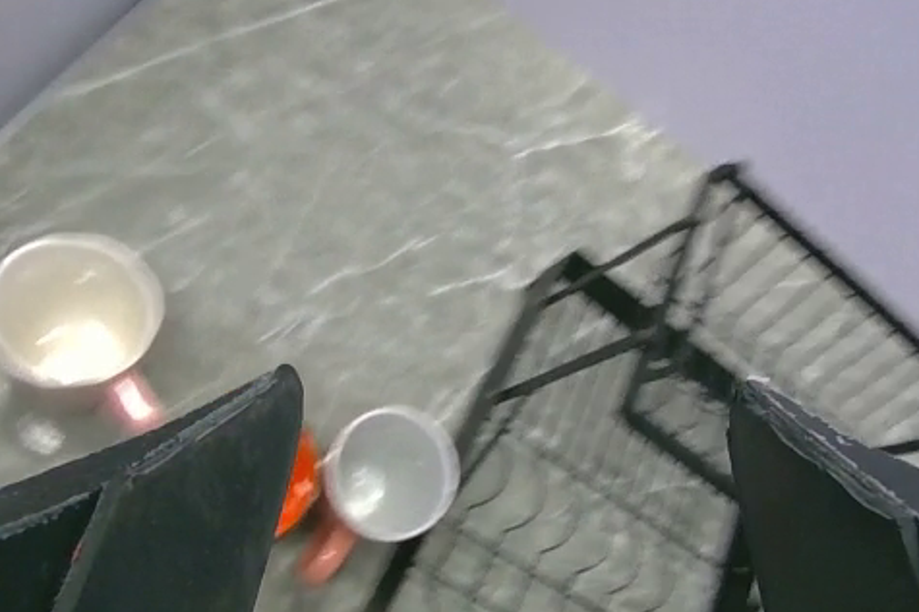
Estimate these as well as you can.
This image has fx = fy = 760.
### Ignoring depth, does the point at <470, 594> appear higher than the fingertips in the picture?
no

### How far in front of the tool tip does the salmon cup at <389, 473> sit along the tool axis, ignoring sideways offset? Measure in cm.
~16 centimeters

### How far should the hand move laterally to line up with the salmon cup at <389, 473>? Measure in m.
0.10 meters to the left

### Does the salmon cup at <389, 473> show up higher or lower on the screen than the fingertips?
lower

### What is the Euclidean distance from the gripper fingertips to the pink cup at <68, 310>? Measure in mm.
~370 millimeters

